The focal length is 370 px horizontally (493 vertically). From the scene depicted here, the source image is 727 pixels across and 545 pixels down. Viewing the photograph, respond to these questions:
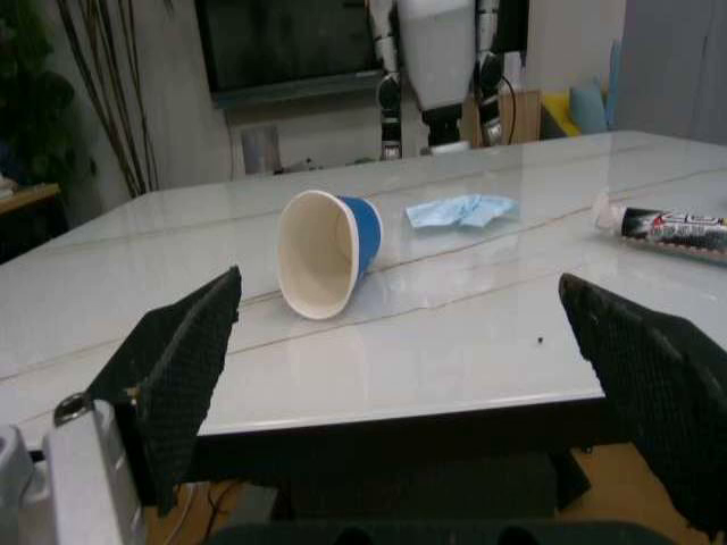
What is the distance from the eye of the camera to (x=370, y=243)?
0.382 metres

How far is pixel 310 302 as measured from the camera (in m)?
0.357

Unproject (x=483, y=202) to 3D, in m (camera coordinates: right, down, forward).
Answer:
(0.166, -0.075, 0.502)

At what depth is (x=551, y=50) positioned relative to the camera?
2212 millimetres

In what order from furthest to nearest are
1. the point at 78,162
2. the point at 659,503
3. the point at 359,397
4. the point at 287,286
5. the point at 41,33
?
the point at 78,162 > the point at 41,33 > the point at 659,503 > the point at 287,286 > the point at 359,397

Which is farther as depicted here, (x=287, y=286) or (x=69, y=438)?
(x=287, y=286)

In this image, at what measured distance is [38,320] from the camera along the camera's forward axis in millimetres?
423

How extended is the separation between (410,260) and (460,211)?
10.9 centimetres

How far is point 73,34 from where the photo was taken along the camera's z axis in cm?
198.3

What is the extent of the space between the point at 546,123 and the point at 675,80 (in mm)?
891

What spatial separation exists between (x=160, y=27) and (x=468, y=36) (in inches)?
84.17

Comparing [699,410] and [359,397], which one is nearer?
[699,410]

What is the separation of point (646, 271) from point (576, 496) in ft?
2.986

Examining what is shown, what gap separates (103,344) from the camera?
0.365 meters

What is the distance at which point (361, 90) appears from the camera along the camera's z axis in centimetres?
239.4

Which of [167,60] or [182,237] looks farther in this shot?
[167,60]

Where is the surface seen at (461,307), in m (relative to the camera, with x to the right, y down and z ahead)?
(0.092, 0.021, 0.338)

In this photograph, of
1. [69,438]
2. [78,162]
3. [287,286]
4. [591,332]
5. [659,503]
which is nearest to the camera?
[69,438]

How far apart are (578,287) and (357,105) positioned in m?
2.466

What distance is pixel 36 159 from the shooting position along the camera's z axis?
2137mm

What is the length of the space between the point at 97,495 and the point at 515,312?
31.5 centimetres

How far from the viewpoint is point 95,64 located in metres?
1.981

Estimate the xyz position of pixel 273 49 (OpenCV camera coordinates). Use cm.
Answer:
(-53.1, -103.0, 222.4)
